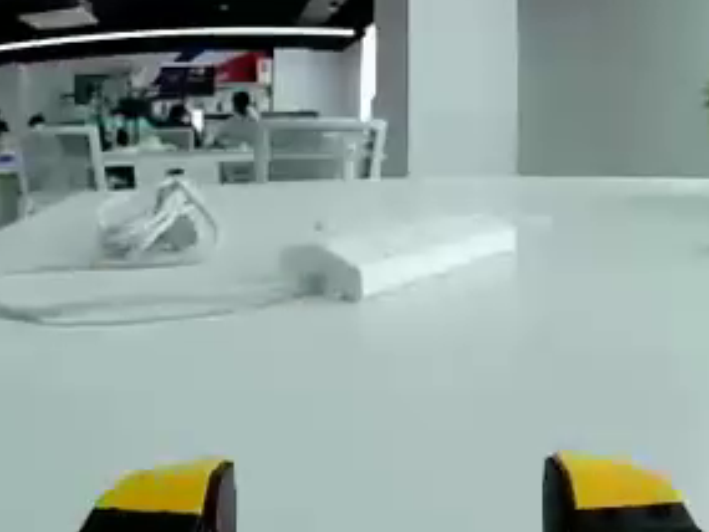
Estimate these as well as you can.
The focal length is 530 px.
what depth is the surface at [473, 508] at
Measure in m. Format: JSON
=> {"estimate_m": 0.146}
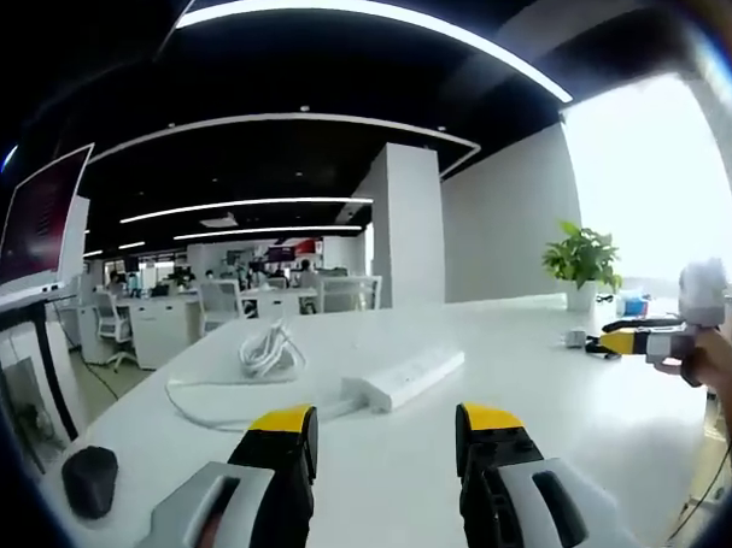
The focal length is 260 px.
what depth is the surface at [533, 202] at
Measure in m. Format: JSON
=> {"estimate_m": 1.975}
